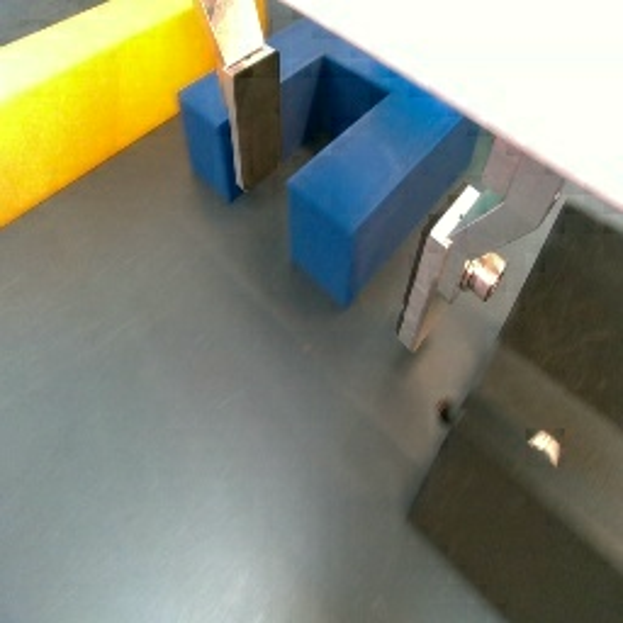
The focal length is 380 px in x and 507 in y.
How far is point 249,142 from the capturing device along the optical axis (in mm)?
167

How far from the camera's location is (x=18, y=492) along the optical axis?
0.114 m

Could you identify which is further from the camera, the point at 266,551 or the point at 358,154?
the point at 358,154

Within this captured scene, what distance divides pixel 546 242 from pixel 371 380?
66 mm

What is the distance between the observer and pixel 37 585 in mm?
102

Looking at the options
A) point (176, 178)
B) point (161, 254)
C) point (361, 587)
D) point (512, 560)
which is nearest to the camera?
point (512, 560)

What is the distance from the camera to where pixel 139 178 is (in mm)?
186

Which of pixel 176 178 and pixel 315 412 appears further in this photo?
pixel 176 178

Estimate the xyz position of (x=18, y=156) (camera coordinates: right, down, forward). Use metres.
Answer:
(-0.124, -0.051, 0.164)

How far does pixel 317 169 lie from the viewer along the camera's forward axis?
0.457 feet

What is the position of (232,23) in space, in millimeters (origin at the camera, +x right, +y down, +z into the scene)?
(-27, -83, 144)

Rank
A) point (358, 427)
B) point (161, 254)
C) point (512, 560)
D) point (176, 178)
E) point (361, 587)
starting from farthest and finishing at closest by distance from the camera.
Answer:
point (176, 178) > point (161, 254) > point (358, 427) > point (361, 587) > point (512, 560)

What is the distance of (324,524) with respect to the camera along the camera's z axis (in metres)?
0.109

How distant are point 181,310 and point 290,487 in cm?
6.8

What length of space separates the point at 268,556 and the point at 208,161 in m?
0.127

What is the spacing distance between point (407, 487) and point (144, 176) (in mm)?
159

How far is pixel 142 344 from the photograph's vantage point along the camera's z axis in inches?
5.50

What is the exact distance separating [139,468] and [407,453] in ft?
0.274

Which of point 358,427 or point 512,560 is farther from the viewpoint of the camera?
point 358,427

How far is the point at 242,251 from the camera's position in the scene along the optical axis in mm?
162

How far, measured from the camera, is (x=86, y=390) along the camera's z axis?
131mm

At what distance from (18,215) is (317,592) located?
0.582 feet

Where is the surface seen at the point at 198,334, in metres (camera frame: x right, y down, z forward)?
(-0.039, 0.006, 0.142)
